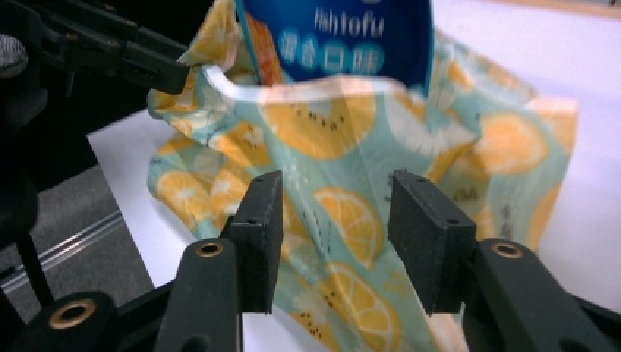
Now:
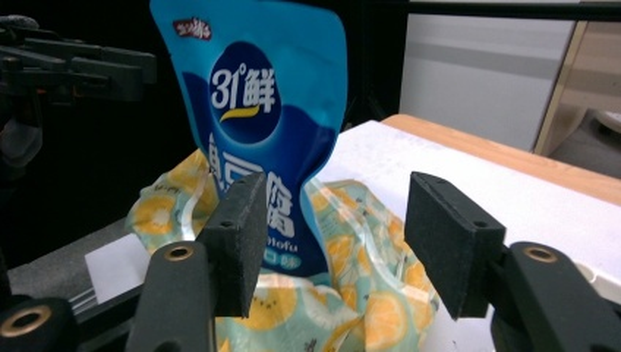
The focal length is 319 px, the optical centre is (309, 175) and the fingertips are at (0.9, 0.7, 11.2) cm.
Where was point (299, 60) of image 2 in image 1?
out of view
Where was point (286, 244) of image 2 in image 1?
[366, 23]
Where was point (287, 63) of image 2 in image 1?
out of view
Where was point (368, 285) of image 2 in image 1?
[475, 104]
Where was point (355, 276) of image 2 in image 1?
[449, 98]
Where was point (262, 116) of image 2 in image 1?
out of view
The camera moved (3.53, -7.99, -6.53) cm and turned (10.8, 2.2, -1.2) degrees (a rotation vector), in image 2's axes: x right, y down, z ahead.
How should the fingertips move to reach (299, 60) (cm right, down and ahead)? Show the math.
In image 1: out of view, so can't triangulate
Estimated depth ≈ 16.8 cm
Right of the camera = (x − centre x) × depth ÷ focal length = (299 − 309) × 16.8 ÷ 319 = -0.5 cm
Down from the camera = (y − centre y) × depth ÷ focal length = (60 − 175) × 16.8 ÷ 319 = -6.1 cm
From the fingertips = (right, down, depth) − fingertips = (-0.5, -6.1, 16.8) − (0.9, 0.7, 11.2) = (-1.4, -6.8, 5.6) cm
Between the fingers? no
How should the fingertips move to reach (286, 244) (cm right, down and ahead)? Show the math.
In image 1: (366, 23)
Lens distortion: small
Corrected for the turn = (366, 23) rotated by (-10.8, -2.2, 1.2) degrees = (352, 93)
Parallax in y = 93 − 244 = -151 px
Pixels from centre = 93 − 175 = -82 px
Depth = (focal length × move down − pixels from centre × move ahead) ÷ parallax = (319 × (-7.99) − (-82) × (-6.53)) ÷ (-151) = (-2548.81 − 535.46) ÷ (-151) = -3084.27 ÷ (-151) = 20.4 cm
Right of the camera = (x − centre x) × depth ÷ focal length = (286 − 309) × 20.4 ÷ 319 = -1.5 cm
Down from the camera = (y − centre y) × depth ÷ focal length = (244 − 175) × 20.4 ÷ 319 = 4.4 cm
From the fingertips = (right, down, depth) − fingertips = (-1.5, 4.4, 20.4) − (0.9, 0.7, 11.2) = (-2.4, 3.7, 9.2) cm
Between the fingers? no
